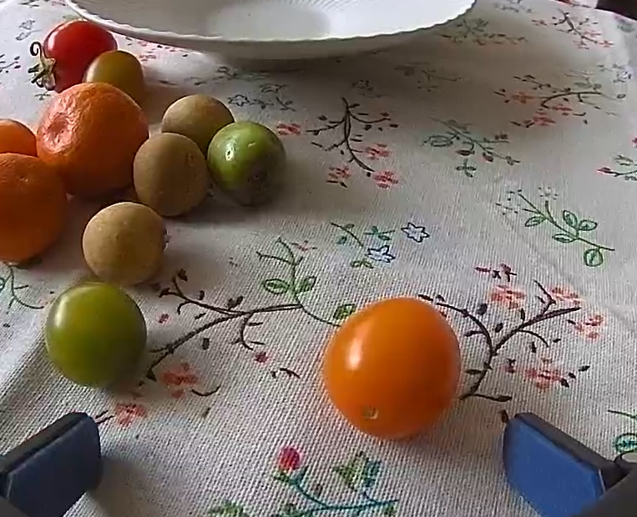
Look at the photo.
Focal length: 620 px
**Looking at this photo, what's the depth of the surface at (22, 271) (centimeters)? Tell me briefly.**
The z-distance from the camera to the surface at (22, 271) is 18.4cm.

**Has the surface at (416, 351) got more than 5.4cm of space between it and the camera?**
Yes.

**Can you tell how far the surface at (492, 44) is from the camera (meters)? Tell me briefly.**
The surface at (492, 44) appears at a camera distance of 0.323m.

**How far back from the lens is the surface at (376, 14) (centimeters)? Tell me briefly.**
From the lens, the surface at (376, 14) is about 30.4cm away.

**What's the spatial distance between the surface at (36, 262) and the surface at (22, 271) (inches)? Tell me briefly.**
Measured in 3D, the distance from the surface at (36, 262) to the surface at (22, 271) is 0.2in.

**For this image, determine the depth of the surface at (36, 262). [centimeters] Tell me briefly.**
Along the camera's viewing axis, the surface at (36, 262) is 18.7cm out.

